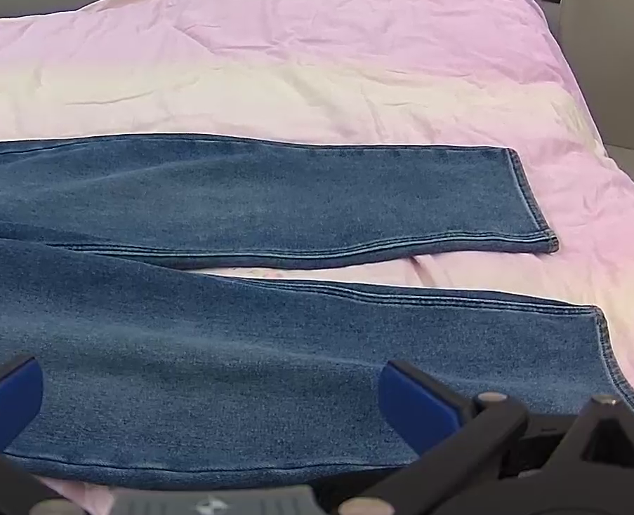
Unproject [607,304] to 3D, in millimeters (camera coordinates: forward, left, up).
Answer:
(485, -304, -50)

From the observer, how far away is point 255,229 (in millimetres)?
517

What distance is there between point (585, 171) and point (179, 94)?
1.905 feet

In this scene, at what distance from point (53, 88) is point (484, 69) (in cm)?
71.7

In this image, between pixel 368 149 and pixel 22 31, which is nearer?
pixel 368 149

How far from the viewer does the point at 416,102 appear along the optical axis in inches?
29.34

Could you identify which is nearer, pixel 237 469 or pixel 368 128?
pixel 237 469

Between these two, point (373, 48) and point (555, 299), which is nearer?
point (555, 299)

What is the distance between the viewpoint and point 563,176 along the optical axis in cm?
63.9

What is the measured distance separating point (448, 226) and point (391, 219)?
0.064 metres

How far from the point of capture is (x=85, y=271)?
437 mm

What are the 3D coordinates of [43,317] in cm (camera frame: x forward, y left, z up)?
(40.3, 23.0, -5.3)

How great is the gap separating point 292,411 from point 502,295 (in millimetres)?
234

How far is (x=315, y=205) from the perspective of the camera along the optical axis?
55.2 cm

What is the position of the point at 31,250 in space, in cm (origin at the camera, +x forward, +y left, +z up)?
(43.3, 26.0, 0.5)

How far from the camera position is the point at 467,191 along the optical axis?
1.963ft

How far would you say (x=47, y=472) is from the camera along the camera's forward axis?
0.303m

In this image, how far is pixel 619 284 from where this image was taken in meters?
0.503

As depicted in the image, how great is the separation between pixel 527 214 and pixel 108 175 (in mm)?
489

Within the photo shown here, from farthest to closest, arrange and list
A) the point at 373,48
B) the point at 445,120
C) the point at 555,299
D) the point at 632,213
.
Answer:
the point at 373,48, the point at 445,120, the point at 632,213, the point at 555,299

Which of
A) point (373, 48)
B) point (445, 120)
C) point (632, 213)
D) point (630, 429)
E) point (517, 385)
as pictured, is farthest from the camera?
point (373, 48)

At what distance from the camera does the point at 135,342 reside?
15.49 inches

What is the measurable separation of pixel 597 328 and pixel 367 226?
0.259 meters
